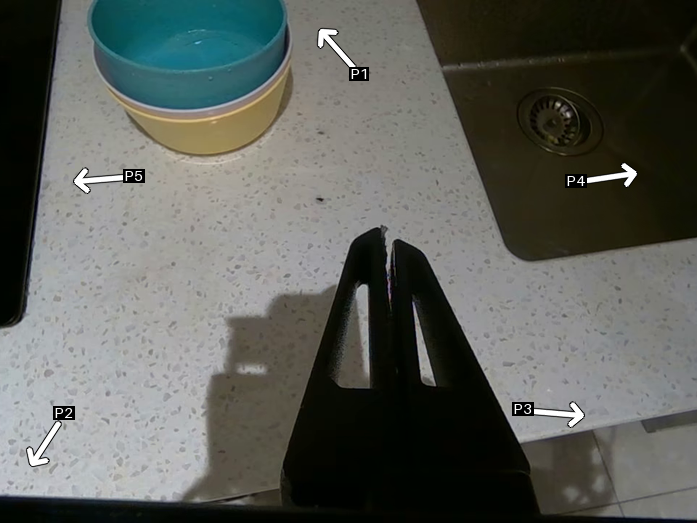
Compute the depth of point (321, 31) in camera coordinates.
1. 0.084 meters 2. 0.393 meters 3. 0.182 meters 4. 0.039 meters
2
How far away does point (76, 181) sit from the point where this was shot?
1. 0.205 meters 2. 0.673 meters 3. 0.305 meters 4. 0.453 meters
3
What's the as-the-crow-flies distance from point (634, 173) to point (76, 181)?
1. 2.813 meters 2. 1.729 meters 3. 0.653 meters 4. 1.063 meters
3
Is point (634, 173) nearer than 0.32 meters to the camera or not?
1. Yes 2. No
2
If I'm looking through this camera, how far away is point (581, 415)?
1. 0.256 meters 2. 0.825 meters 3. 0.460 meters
1
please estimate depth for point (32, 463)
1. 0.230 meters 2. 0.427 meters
1
